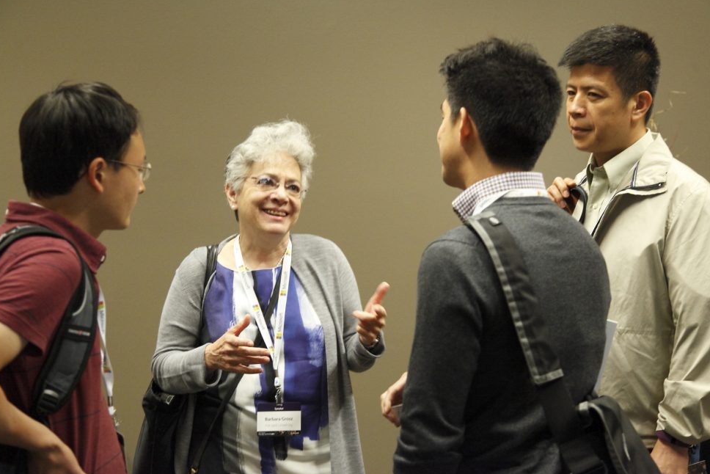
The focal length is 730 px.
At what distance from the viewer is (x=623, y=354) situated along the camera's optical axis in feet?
6.86

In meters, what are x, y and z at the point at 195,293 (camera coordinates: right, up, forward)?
(-0.51, -0.18, 2.33)

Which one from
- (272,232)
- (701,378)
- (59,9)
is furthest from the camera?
(59,9)

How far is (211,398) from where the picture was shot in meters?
2.26

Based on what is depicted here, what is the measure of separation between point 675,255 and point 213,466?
149cm

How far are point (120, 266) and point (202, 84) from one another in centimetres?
100

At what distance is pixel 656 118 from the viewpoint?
3.79 metres

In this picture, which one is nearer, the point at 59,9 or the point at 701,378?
the point at 701,378

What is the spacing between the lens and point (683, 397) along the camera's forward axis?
1.97 metres

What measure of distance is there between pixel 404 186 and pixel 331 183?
0.38 m

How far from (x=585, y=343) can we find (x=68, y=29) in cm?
308

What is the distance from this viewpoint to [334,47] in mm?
3701

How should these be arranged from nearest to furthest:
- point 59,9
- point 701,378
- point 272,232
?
point 701,378 → point 272,232 → point 59,9

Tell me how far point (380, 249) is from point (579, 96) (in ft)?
5.55

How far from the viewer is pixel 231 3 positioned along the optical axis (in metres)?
3.64

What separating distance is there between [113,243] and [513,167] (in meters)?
2.64

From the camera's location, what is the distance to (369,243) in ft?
12.3

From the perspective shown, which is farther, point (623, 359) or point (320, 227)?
point (320, 227)

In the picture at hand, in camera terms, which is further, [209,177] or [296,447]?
[209,177]

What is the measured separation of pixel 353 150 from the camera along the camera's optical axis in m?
3.73

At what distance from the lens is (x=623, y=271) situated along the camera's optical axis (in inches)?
81.5

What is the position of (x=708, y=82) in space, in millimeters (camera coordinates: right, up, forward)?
(1852, 808, 3809)

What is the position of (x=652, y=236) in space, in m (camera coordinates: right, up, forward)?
(0.84, 0.00, 2.05)
